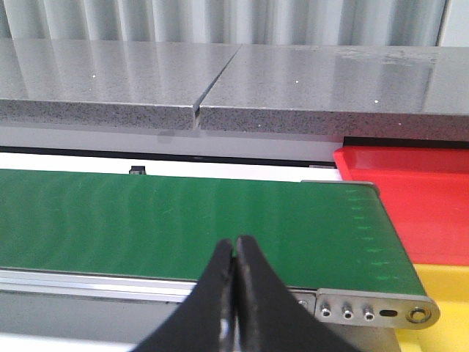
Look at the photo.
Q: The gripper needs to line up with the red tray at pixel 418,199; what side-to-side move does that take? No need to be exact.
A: right: 24 centimeters
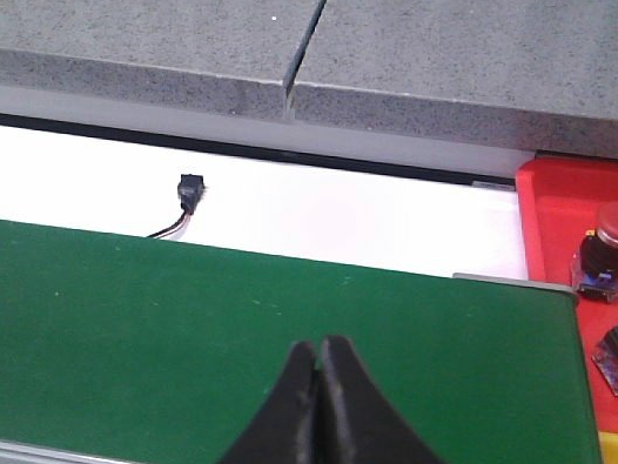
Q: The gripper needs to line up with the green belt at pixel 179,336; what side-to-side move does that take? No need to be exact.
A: left: 9 centimeters
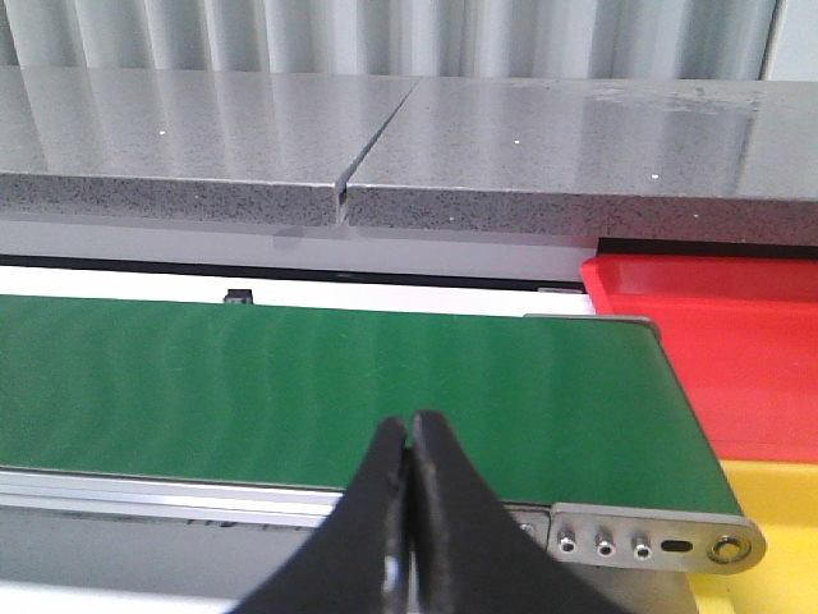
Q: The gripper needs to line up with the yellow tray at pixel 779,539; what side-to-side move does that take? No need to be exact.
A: right: 19 centimeters
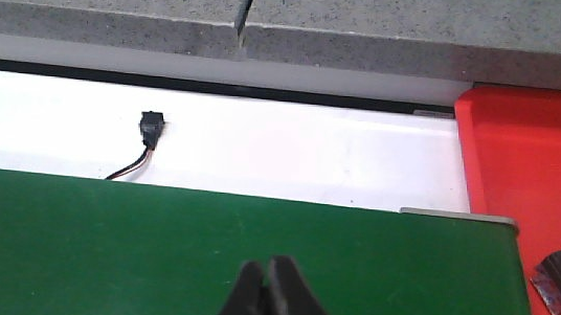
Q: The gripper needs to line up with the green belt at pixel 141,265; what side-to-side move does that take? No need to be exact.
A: left: 8 centimeters
